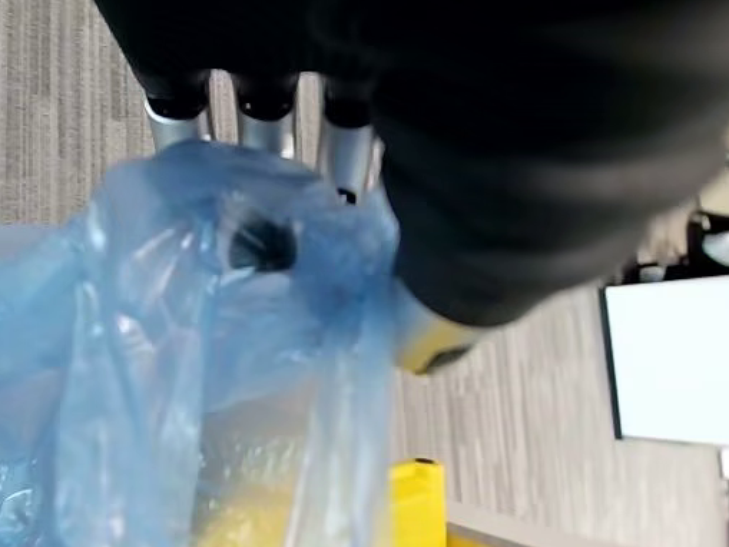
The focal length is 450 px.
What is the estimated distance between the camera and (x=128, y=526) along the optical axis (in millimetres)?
89

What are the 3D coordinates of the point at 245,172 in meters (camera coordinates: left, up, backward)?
(0.030, 0.025, -0.112)

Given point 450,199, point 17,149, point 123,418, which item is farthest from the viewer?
point 17,149

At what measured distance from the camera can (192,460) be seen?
9.7 centimetres

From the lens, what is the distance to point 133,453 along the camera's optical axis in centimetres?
9.4

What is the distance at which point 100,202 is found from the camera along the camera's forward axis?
0.360 feet

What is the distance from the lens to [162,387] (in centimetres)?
10.0

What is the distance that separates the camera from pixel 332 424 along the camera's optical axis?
10.3 cm

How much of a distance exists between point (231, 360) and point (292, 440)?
25 millimetres

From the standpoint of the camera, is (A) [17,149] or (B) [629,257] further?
(A) [17,149]

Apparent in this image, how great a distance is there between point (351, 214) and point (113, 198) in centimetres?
5.9

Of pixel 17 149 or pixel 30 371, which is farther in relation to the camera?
pixel 17 149

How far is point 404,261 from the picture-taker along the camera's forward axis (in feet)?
0.269

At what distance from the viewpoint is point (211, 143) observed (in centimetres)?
11.7

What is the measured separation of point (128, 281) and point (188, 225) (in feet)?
0.062

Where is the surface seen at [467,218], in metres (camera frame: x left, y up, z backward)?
(-0.014, 0.008, -0.062)

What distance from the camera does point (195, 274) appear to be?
0.343ft

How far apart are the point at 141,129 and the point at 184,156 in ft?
2.045

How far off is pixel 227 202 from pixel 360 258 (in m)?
0.035

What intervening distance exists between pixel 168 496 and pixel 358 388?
0.153 ft

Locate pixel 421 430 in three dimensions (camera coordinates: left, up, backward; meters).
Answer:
(-0.133, -0.369, -1.055)

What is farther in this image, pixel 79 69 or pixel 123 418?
pixel 79 69

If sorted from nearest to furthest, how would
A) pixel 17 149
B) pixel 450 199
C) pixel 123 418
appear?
pixel 450 199, pixel 123 418, pixel 17 149
